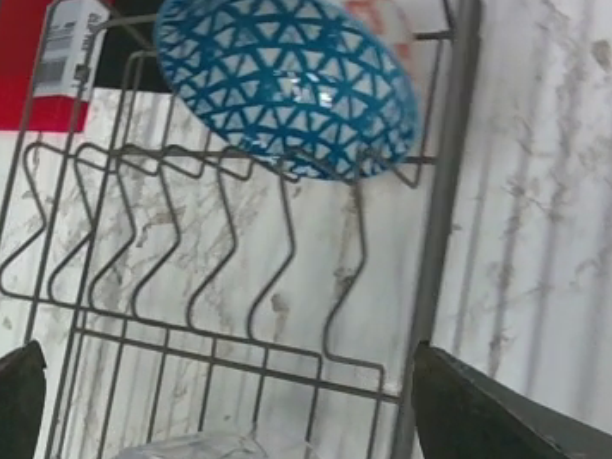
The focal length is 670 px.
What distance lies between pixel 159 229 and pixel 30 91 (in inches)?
5.81

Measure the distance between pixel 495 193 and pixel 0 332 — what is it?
334 millimetres

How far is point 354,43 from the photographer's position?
31.2cm

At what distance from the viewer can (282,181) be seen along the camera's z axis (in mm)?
348

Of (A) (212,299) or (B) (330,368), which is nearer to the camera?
(B) (330,368)

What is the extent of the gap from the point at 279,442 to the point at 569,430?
25.6cm

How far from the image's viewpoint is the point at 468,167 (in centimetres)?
32.8

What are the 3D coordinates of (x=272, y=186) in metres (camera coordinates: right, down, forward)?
(-0.019, -0.023, 0.373)

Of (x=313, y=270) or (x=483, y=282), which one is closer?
(x=483, y=282)

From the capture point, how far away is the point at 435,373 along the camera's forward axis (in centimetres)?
13.5

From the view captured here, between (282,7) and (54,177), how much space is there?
22.7 cm

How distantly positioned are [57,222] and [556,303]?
12.30 inches

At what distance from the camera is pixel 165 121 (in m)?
0.42

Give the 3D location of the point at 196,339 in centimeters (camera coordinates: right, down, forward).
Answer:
(-6.2, 6.2, 37.2)

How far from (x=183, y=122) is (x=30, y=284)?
0.15m

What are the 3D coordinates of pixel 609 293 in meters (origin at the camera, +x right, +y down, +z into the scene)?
(0.125, 0.027, 0.289)

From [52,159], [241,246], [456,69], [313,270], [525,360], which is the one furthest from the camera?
[52,159]

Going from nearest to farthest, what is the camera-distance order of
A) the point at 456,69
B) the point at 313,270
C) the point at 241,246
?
the point at 456,69 < the point at 313,270 < the point at 241,246

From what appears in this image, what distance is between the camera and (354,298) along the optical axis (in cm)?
33.7

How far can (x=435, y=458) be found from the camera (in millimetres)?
134

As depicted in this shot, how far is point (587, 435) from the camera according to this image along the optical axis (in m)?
0.10

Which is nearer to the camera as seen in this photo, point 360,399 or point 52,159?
point 360,399

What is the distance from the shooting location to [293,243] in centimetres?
35.9
